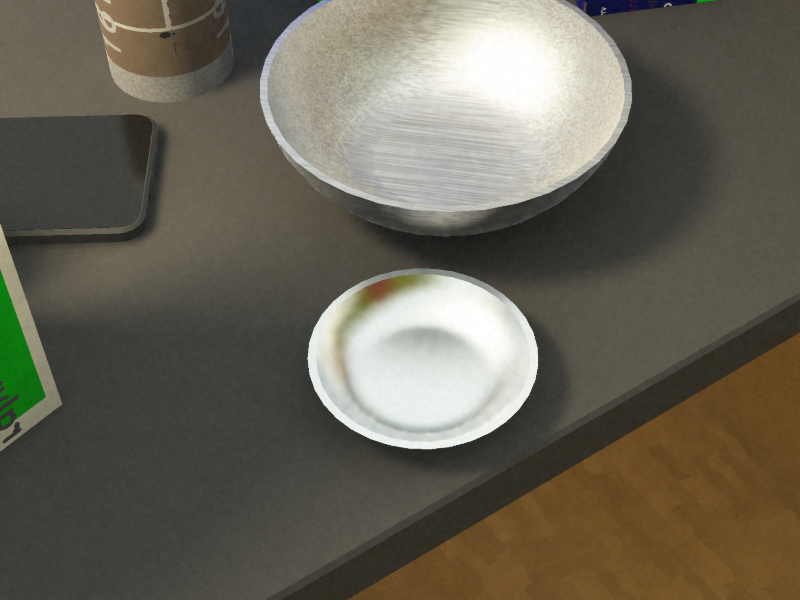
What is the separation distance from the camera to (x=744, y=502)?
121.8cm

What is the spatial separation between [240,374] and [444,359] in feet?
0.256

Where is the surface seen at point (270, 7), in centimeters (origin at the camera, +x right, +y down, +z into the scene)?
(-6.5, -14.6, 64.5)

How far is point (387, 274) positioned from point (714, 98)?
0.195m

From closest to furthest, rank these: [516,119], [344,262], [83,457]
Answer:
[83,457]
[344,262]
[516,119]

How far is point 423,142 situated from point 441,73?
0.041 metres

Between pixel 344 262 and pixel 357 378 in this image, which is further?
pixel 344 262

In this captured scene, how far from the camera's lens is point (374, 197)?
1.602 ft

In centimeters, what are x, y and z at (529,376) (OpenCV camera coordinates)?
(4.7, 2.8, 47.1)

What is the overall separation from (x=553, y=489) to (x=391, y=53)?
719 mm

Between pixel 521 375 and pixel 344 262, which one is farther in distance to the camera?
pixel 344 262

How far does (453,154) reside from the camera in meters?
0.568

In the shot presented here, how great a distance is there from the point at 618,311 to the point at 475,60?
0.148 meters

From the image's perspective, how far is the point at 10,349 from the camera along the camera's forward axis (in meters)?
0.446

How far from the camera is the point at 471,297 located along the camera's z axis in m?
0.502

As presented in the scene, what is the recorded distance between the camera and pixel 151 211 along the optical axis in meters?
0.552

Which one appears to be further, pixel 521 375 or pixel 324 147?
pixel 324 147

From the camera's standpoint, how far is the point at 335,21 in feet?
1.885

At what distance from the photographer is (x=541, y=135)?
57.0cm

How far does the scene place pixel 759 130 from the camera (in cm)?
58.2

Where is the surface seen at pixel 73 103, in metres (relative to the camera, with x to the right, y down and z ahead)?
(-0.151, -0.091, 0.598)

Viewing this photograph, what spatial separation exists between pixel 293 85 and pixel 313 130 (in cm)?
2.1

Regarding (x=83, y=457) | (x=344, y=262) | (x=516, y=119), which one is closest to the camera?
(x=83, y=457)
